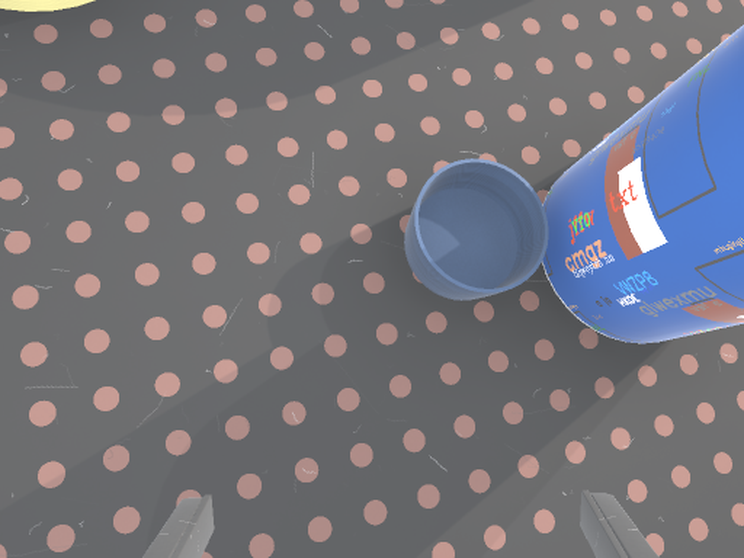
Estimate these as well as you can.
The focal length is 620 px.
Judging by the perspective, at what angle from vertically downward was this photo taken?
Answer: Approximately 17 degrees
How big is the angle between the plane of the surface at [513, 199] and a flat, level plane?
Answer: Approximately 84 degrees
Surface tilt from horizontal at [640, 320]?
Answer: Approximately 90 degrees
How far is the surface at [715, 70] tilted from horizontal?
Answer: Approximately 90 degrees
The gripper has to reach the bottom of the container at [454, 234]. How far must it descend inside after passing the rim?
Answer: Approximately 1.8cm
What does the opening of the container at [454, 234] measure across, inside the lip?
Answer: Approximately 4.3cm
